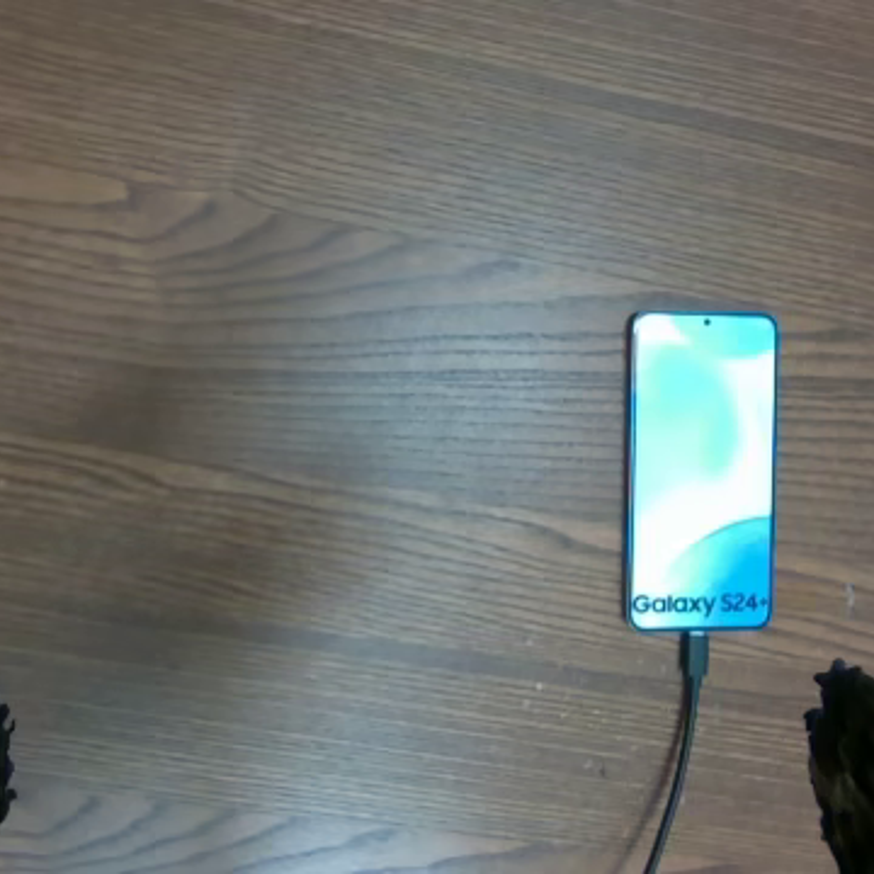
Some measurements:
width (the phone):
7.5 cm
max dimension of the phone:
15.6 cm
estimated depth of the phone:
38.6 cm
